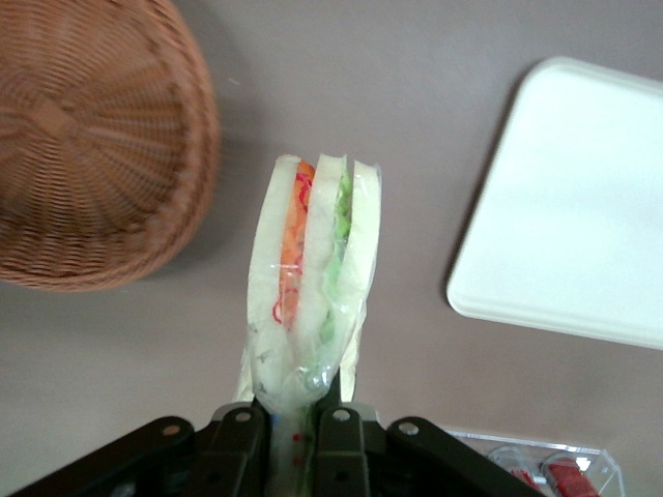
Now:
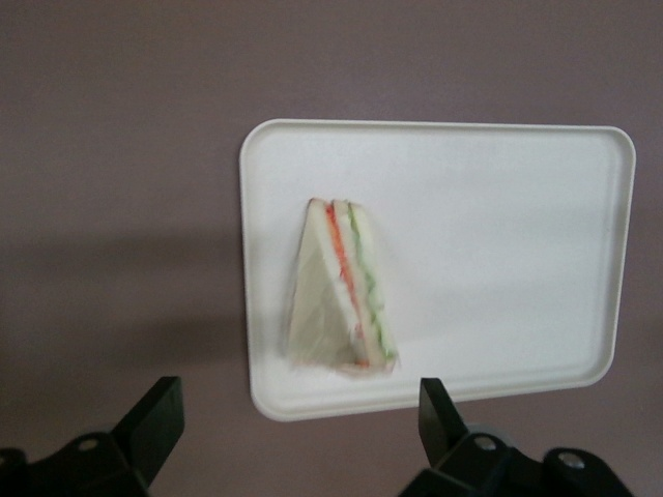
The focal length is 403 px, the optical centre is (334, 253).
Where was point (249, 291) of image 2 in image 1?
[481, 203]
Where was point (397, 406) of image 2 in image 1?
[547, 324]
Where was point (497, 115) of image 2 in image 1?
out of view
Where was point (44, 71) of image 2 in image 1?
out of view
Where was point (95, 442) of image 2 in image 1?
on the gripper
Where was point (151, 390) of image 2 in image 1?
on the gripper
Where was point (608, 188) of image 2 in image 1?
out of view
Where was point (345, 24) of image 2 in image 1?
out of view
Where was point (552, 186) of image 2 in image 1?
out of view
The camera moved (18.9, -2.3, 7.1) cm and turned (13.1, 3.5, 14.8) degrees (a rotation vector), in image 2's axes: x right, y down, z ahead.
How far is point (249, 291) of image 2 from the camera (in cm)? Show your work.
Match in image 1: (481, 203)
Lens distortion: small
With the camera's turn undone = (481, 203) rotated by (-13.1, -3.5, -14.8) degrees = (447, 263)
Parallax in x = 447 - 249 = 198 px
Pixels from centre = 447 - 334 = 113 px
Depth = (focal length · move right - pixels from centre · move ahead) / parallax = (403 · 18.9 - 113 · 7.1) / 198 = (7616.7 - 802.3) / 198 = 6814.4 / 198 = 34.4 cm
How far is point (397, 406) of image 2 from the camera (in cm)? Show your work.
Match in image 1: (547, 324)
Lens distortion: small
With the camera's turn undone = (547, 324) rotated by (-13.1, -3.5, -14.8) degrees = (550, 363)
Parallax in x = 550 - 397 = 153 px
Pixels from centre = 550 - 334 = 216 px
Depth = (focal length · move right - pixels from centre · move ahead) / parallax = (403 · 18.9 - 216 · 7.1) / 153 = (7616.7 - 1533.6) / 153 = 6083.1 / 153 = 39.8 cm
